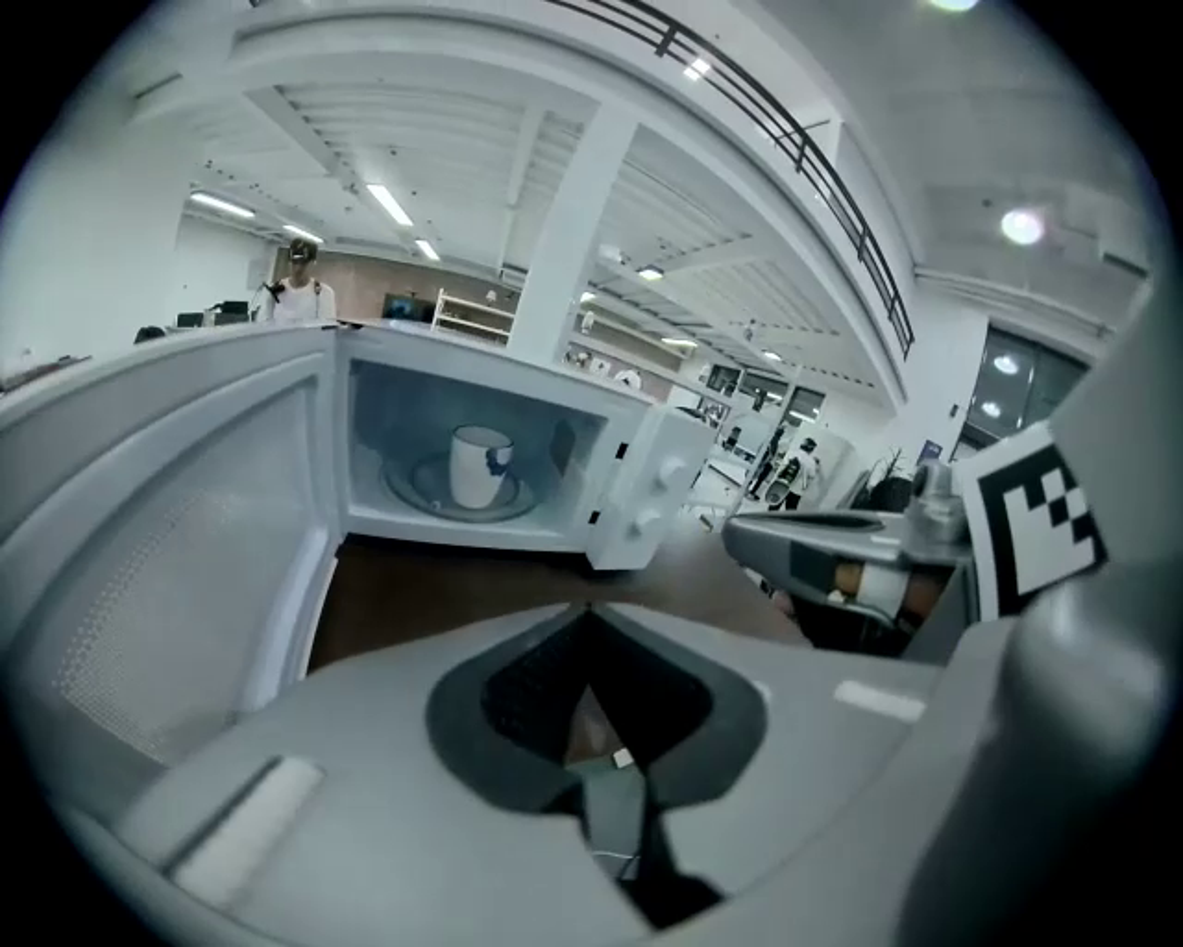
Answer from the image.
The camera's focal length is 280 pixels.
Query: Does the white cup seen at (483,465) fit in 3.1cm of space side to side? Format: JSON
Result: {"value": false}
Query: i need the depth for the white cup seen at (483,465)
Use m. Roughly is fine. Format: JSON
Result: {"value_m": 0.31}
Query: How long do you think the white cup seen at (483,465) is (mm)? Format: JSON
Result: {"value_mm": 105}
